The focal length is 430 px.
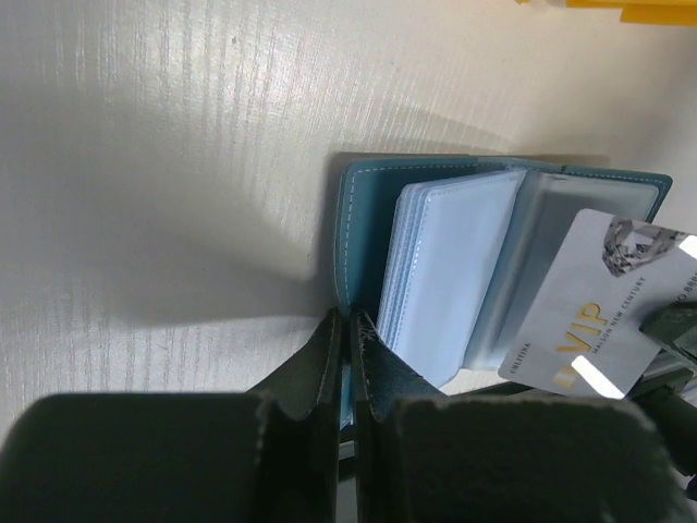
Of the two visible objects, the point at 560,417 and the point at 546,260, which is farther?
the point at 546,260

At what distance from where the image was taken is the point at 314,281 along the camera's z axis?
0.460 feet

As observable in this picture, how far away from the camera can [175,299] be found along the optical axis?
117mm

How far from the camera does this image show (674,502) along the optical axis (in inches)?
1.13

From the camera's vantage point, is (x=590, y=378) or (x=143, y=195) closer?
(x=143, y=195)

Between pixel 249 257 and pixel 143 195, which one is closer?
pixel 143 195

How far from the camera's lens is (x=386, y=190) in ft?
0.422

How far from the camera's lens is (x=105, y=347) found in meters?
0.113

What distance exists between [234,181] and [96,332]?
5.3 centimetres

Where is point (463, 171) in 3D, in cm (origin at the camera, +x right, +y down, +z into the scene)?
(3.8, -3.3, 14.5)

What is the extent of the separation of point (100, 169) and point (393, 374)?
77mm

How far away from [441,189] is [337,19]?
0.052 meters

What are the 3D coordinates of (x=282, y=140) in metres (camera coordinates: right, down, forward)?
(-0.018, -0.033, 0.111)

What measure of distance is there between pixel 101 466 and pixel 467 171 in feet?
0.452

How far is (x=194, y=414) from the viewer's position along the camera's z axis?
0.106 ft

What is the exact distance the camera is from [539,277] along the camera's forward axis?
17.5 centimetres

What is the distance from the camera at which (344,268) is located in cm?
13.4

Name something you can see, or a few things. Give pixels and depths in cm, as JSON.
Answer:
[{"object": "credit cards", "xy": [594, 316], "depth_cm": 16.5}]
